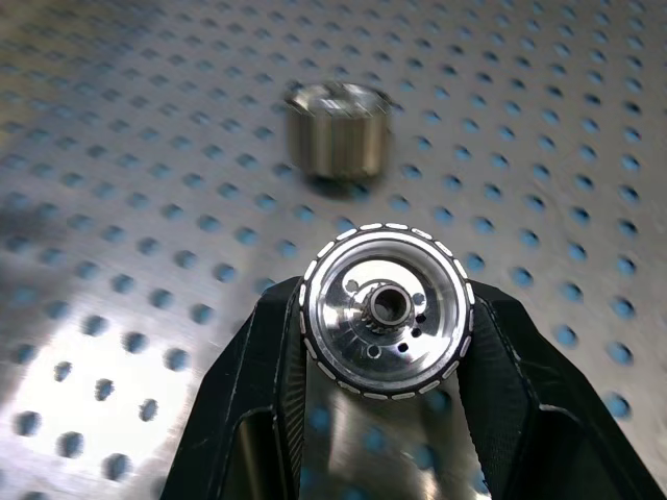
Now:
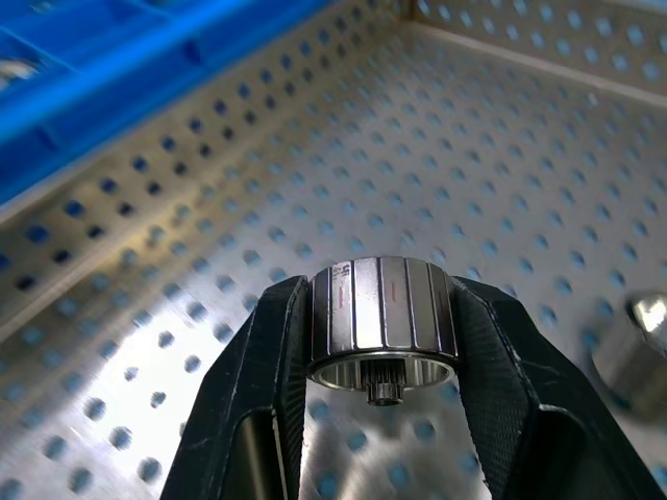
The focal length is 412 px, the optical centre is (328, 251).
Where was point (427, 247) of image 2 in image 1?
[174, 123]
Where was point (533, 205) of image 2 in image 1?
[275, 69]
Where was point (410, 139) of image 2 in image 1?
[163, 34]
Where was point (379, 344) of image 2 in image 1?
moved
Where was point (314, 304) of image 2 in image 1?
on the gripper
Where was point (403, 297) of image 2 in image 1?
moved
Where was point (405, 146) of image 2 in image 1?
[159, 41]
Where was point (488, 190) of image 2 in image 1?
[235, 64]
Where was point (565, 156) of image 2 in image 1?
[308, 23]
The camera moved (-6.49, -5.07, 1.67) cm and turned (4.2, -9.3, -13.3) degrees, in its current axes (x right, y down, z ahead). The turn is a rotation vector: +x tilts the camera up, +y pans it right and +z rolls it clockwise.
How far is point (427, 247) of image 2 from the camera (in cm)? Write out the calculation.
In image 1: (174, 123)
Lens distortion: small
With the camera's turn undone = (174, 123) rotated by (-4.2, 9.3, 13.3) degrees = (276, 137)
Parallax in x = 276 − 427 = -151 px
Pixels from centre = 276 − 328 = -52 px
Depth = (focal length × move right − pixels from centre × move ahead) ÷ parallax = (412 × (-6.49) − (-52) × 1.67) ÷ (-151) = (-2673.88 − (-86.84)) ÷ (-151) = -2587.04 ÷ (-151) = 17.1 cm
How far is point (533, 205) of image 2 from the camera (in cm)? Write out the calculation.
In image 1: (275, 69)
Lens distortion: small
With the camera's turn undone = (275, 69) rotated by (-4.2, 9.3, 13.3) degrees = (381, 104)
Parallax in x = 381 − 533 = -152 px
Pixels from centre = 381 − 328 = 53 px
Depth = (focal length × move right − pixels from centre × move ahead) ÷ parallax = (412 × (-6.49) − 53 × 1.67) ÷ (-152) = (-2673.88 − 88.51) ÷ (-152) = -2762.39 ÷ (-152) = 18.2 cm
